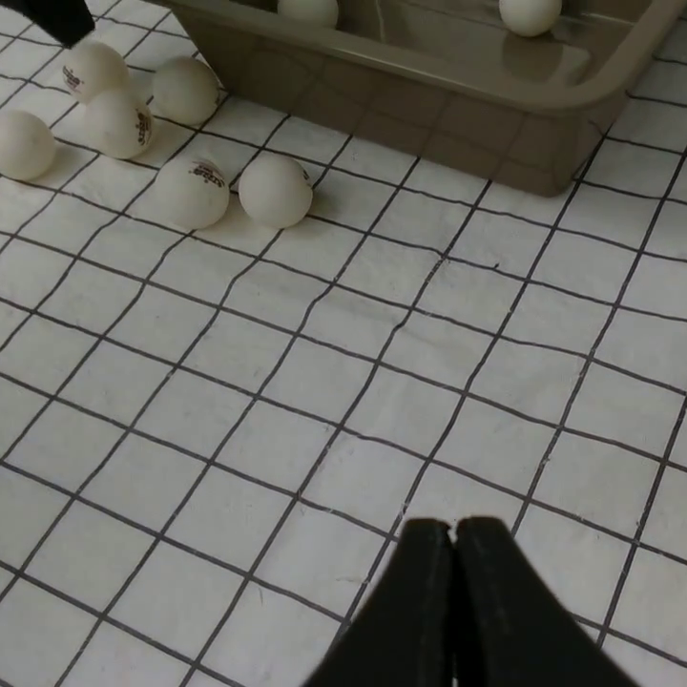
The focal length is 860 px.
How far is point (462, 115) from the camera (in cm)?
46.2
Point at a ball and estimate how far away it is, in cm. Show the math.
Pixel: (20, 146)
Edge pixels: (8, 177), (29, 113)
Span in the image = √((29 − 8)² + (177 − 113)²) = 67 px
Physical span ≈ 4.2 cm
Distance = focal length × physical span / span in the image = 860 × 4.2 / 67 = 53.9 cm
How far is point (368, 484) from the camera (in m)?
0.40
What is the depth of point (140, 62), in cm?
61.9
